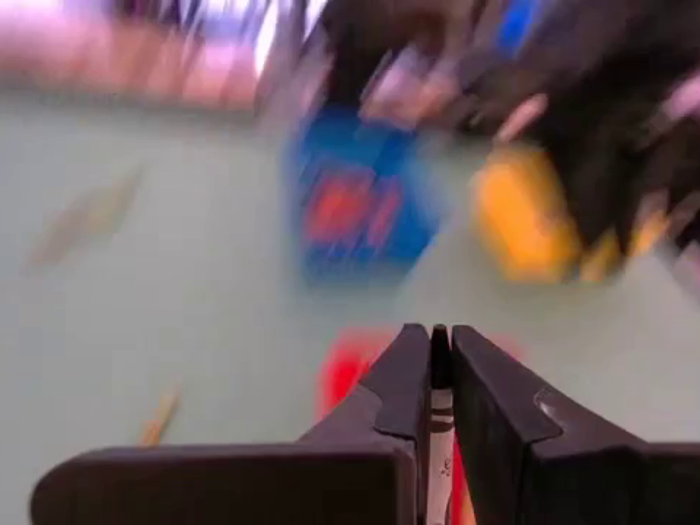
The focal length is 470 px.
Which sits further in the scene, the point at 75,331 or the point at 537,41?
the point at 75,331

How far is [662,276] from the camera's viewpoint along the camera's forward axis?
0.508 meters

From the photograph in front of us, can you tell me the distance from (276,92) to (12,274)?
38.6cm

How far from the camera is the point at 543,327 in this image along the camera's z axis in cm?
41.3

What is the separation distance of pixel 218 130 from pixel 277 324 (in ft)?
0.925

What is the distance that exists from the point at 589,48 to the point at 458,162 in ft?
1.185

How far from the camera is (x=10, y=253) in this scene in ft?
1.182

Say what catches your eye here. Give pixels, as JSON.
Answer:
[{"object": "crayon", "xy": [438, 436]}]

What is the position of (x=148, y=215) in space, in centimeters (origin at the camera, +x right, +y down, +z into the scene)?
(-17.0, -4.0, 41.8)

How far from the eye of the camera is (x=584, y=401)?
0.360m

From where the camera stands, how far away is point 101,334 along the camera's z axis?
0.325 metres

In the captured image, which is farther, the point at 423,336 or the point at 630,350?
the point at 630,350

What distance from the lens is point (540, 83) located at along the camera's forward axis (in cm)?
26.3

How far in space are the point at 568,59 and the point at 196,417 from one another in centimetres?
30.3

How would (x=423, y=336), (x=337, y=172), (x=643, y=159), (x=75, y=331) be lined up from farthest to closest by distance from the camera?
(x=337, y=172), (x=75, y=331), (x=643, y=159), (x=423, y=336)

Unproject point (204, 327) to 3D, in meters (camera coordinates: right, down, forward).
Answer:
(-0.102, 0.046, 0.345)

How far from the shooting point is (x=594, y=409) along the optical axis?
35.7 centimetres

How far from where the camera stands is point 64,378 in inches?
11.75
